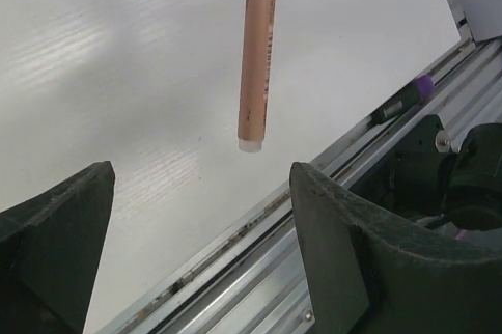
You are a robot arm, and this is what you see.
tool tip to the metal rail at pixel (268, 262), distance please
About 0.244 m from the metal rail at pixel (268, 262).
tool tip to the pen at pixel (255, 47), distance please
About 0.050 m from the pen at pixel (255, 47).
